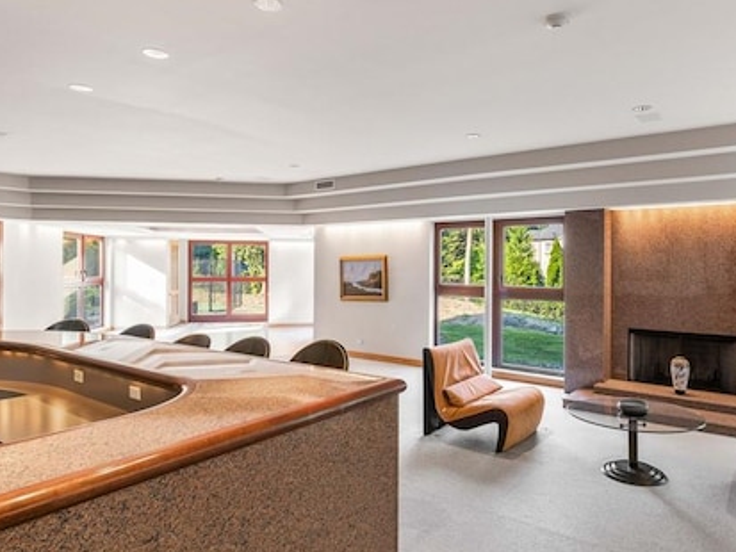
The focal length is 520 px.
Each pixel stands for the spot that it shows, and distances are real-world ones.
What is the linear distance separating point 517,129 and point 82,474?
486 cm

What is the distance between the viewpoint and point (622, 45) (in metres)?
3.08

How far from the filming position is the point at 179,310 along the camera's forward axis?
43.0 ft

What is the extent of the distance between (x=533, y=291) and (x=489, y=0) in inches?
194

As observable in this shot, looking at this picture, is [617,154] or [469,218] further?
[469,218]

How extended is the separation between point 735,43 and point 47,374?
4.72m

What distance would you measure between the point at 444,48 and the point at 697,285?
4.18m

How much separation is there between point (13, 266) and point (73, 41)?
6729 millimetres

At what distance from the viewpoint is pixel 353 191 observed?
26.8ft

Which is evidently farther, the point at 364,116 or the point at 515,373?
the point at 515,373

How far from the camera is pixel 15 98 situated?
175 inches

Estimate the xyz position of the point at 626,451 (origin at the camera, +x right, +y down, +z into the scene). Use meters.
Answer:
(2.26, 1.52, 4.38)

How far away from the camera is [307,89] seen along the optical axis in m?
4.05

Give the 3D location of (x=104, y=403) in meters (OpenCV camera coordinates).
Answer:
(-1.41, 0.68, 2.92)

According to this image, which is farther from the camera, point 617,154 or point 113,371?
point 617,154

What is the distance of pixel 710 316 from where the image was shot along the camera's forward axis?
540 cm

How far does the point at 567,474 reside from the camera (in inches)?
153

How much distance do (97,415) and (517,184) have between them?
5.26 metres

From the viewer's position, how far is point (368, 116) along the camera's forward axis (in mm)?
4784

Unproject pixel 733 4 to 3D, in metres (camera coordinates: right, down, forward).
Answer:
(1.92, -1.43, 2.54)

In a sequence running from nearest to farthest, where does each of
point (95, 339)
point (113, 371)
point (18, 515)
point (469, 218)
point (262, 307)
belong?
point (18, 515) → point (113, 371) → point (95, 339) → point (469, 218) → point (262, 307)

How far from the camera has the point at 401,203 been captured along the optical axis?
7.75 meters

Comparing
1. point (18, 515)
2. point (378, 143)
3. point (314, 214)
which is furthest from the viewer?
point (314, 214)
